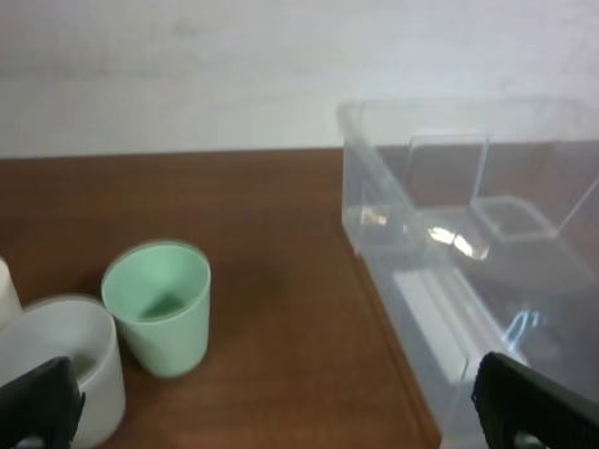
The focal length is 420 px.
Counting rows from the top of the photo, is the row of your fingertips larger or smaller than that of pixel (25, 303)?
larger
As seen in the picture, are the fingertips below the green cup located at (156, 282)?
yes
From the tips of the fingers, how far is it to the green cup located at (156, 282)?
about 26.6 cm
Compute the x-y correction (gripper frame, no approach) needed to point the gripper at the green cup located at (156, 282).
10.3 cm to the left, then 11.5 cm down
